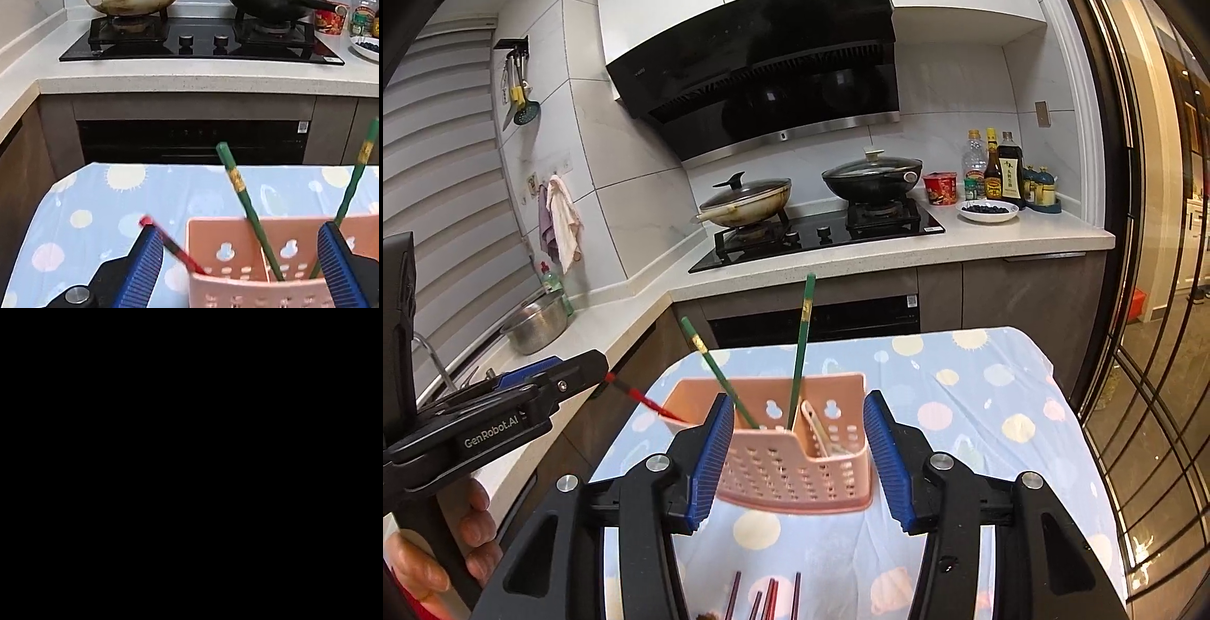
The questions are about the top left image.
lens-to-green chopsticks at <248, 214> distance:
25.8 centimetres
nearer item, the spot at pixel <275, 73> vs the spot at pixel <188, 147>:
the spot at pixel <275, 73>
Distance (the spot at pixel <188, 147>, the green chopsticks at <248, 214>):
59.5 centimetres
the spot at pixel <352, 205> ↔ the spot at pixel <275, 73> distance:
37.9 centimetres
real distance the spot at pixel <219, 74> to the spot at pixel <330, 133>:
34.1 centimetres
